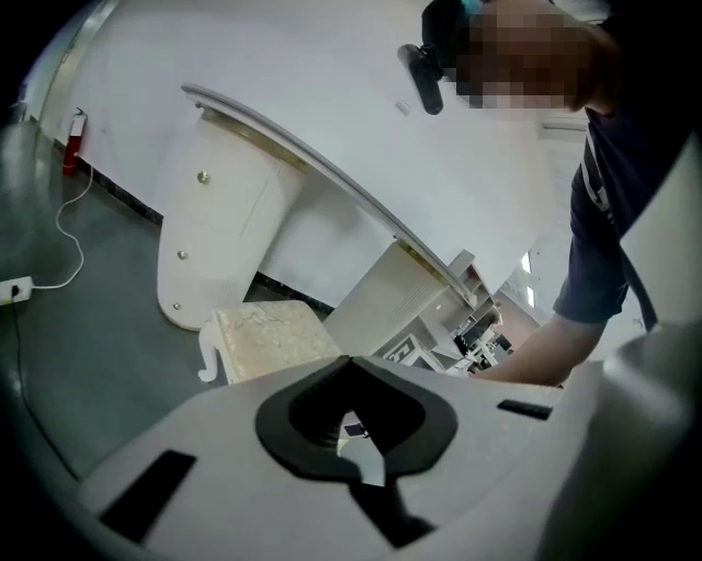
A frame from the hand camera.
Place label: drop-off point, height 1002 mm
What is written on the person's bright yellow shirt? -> The person's shirt is dark, not bright yellow.
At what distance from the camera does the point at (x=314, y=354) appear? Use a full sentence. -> The point at (x=314, y=354) appears at a camera distance of 0.340 metres.
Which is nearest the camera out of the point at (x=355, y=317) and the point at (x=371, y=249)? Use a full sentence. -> Out of the point at (x=355, y=317) and the point at (x=371, y=249), closest to the camera is the point at (x=355, y=317).
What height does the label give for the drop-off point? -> The label gives a height of 1002 mm for the drop-off point.
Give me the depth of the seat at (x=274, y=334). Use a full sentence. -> Along the camera's viewing axis, the seat at (x=274, y=334) is 0.311 metres out.
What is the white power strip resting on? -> The white power strip is resting on the floor.
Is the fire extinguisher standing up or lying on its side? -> Standing upright
